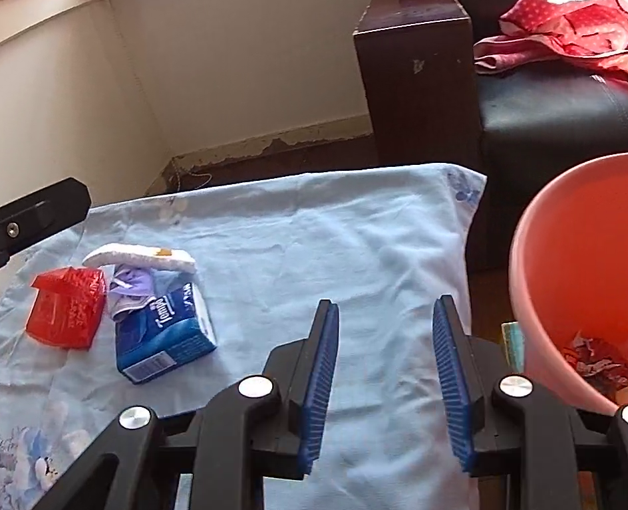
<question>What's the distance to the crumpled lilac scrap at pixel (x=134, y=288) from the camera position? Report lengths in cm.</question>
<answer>Looks like 30.1 centimetres.</answer>
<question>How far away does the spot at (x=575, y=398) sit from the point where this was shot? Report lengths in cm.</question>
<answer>The spot at (x=575, y=398) sits about 14.0 centimetres away.</answer>
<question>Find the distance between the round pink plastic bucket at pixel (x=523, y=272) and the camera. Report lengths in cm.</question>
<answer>Roughly 19.4 centimetres from the viewpoint.</answer>
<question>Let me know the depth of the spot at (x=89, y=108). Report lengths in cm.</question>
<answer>The depth is 117.3 centimetres.</answer>
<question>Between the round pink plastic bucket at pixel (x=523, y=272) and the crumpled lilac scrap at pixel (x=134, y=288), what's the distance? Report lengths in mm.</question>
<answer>About 274 millimetres, straight-line.</answer>
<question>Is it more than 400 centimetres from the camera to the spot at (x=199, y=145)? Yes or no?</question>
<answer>No</answer>
